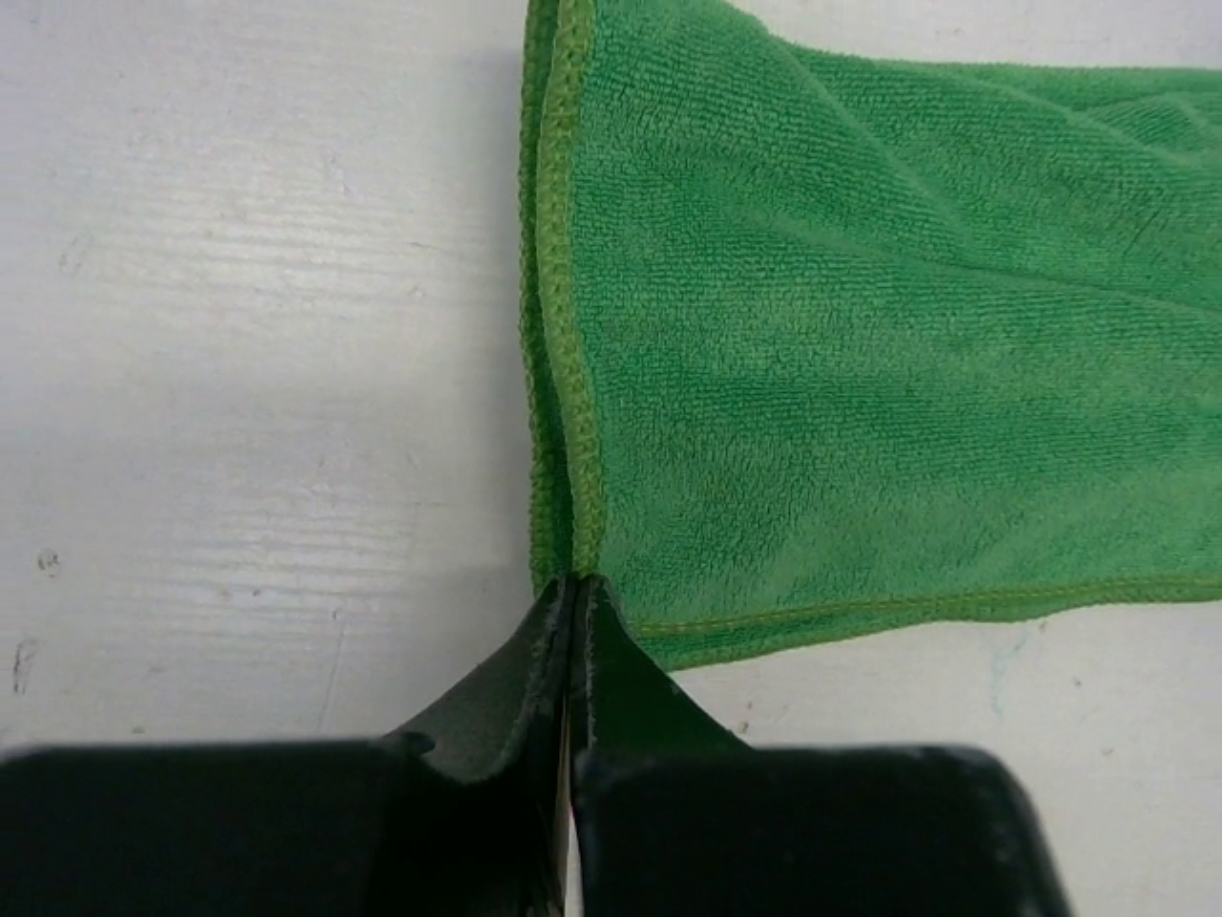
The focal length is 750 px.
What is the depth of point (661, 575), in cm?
15.7
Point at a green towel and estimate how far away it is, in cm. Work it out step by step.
Pixel: (871, 323)
Opposite edges: (871, 62), (871, 631)
Apparent size = 631 - 62 = 569 px
Real size ≈ 12.9 cm
Depth = focal length * real size / apparent size = 750 * 12.9 / 569 = 17.0 cm
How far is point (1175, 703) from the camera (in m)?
0.208
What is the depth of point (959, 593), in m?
0.179
